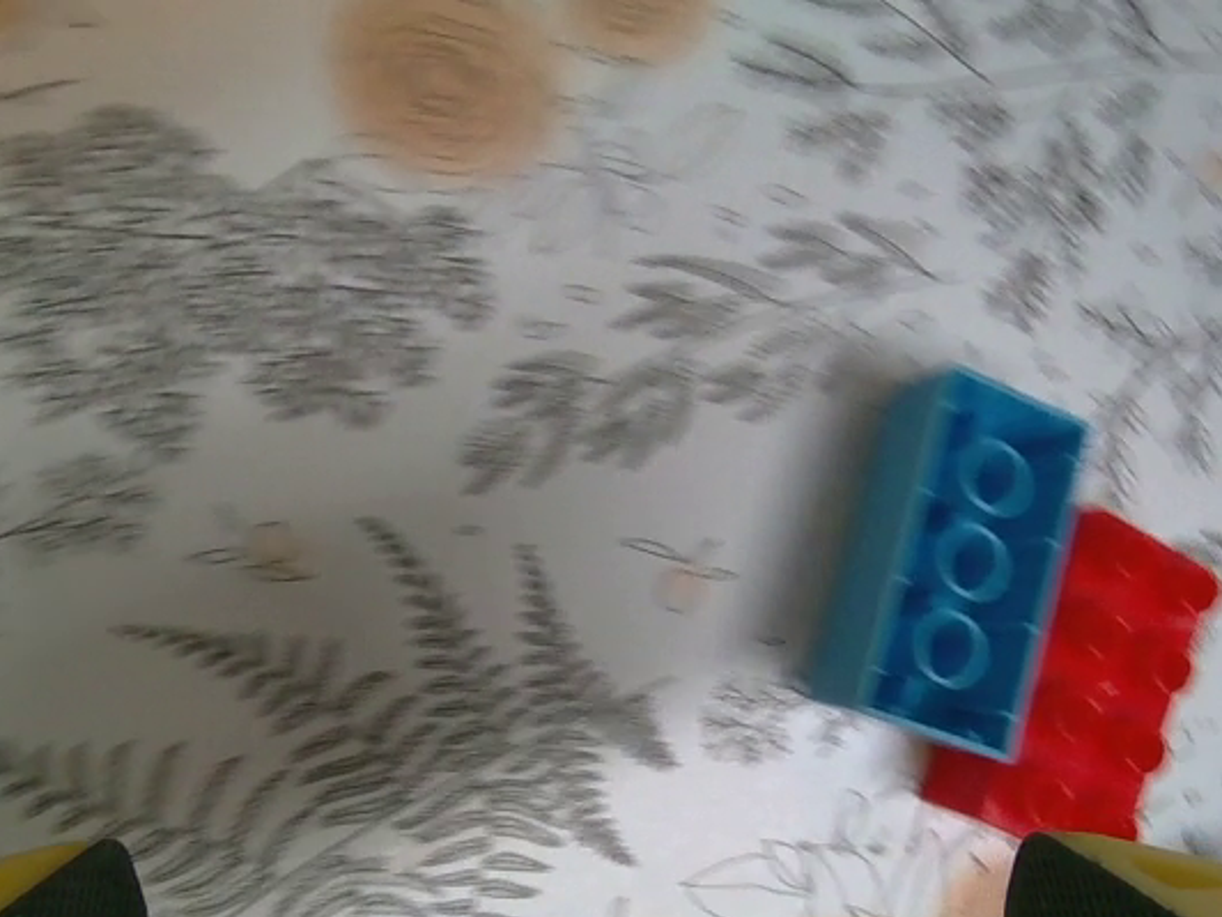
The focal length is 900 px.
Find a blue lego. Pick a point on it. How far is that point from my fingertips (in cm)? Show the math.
Where the fingertips would meet: pixel (571, 880), depth: about 9.4 cm
Blue lego: pixel (954, 564), depth: about 16.1 cm
Forward = object depth - fingertip depth = 16.1 - 9.4 = 6.7 cm
Right of the fingertips: about 7.1 cm
Down from the fingertips: about -3.2 cm
Distance = sqrt(forward^2 + right^2 + down^2) = sqrt(6.7^2 + 7.1^2 + (-3.2)^2) = 10.3 cm
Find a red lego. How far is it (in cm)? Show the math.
Pixel: (1087, 679)
Edge pixels: (1011, 832), (1172, 551)
Size in pixels = sqrt((1172 - 1011)^2 + (832 - 551)^2) = 324 px
Real size: about 6.3 cm
Depth = focal length * real size / size in pixels = 900 * 6.3 / 324 = 17.5 cm
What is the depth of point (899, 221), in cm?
18.3
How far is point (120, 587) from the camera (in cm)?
14.7
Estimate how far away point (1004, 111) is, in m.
0.190
